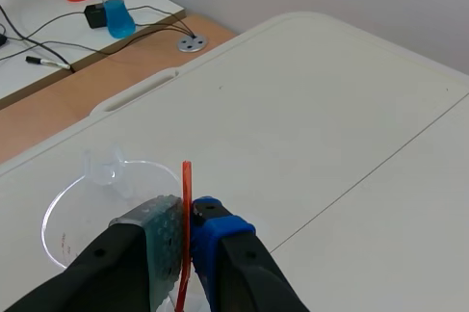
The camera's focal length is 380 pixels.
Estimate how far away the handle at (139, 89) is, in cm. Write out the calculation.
Physical size ~ 12.6 cm
Edges: (91, 115), (176, 70)
Size in the image = sqrt((176 - 91)**2 + (115 - 70)**2) = 96 px
Distance from the camera = focal length * physical size / size in the image = 380 * 12.6 / 96 = 49.9 cm
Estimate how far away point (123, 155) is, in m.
0.398
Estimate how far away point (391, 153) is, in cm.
36.7
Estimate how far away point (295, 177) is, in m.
0.363
